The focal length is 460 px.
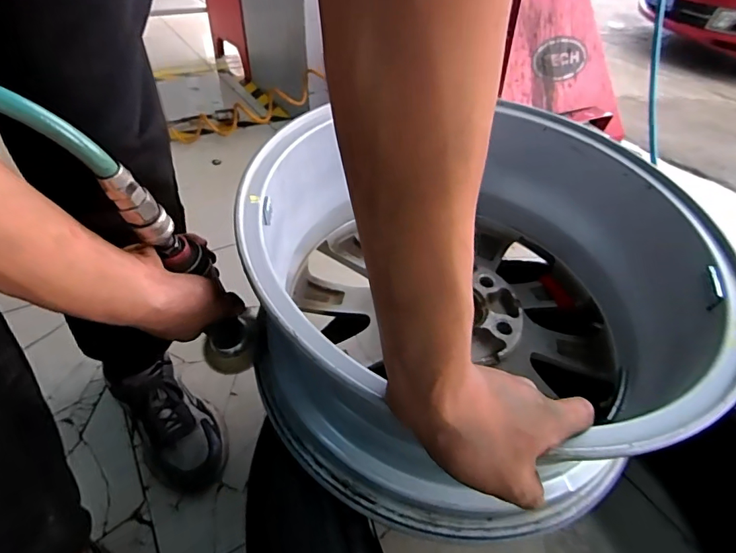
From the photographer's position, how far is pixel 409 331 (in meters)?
0.237

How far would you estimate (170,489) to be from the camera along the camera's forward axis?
64.4 cm

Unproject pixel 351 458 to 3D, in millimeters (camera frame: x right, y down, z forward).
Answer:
(-15, 166, 426)

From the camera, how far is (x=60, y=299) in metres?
0.277

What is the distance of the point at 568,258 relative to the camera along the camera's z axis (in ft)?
2.054

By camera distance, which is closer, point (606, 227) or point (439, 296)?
point (439, 296)

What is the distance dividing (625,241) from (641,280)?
5.1 cm

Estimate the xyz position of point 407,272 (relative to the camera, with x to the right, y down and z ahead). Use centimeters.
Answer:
(2.0, -0.2, 22.4)

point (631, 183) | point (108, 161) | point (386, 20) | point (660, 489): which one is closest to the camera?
point (386, 20)

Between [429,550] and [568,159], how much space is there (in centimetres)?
53.7

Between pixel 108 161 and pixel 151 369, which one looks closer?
pixel 108 161

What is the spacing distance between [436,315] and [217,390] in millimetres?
649

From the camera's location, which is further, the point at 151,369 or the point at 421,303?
the point at 151,369

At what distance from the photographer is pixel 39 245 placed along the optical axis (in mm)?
260

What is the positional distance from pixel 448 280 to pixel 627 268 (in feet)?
1.322

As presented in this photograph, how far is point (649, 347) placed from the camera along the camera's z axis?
47.3 cm

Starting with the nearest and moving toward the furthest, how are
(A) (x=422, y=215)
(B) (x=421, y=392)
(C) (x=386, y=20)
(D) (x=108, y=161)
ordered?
(C) (x=386, y=20) → (A) (x=422, y=215) → (B) (x=421, y=392) → (D) (x=108, y=161)

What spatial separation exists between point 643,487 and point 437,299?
0.660 meters

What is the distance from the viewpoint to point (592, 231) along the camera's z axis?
580mm

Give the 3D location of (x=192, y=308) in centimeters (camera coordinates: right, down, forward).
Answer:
(-13.2, 2.4, 35.1)

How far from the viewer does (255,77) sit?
6.122 ft

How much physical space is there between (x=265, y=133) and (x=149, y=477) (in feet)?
3.854

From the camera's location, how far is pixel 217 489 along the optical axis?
652 mm
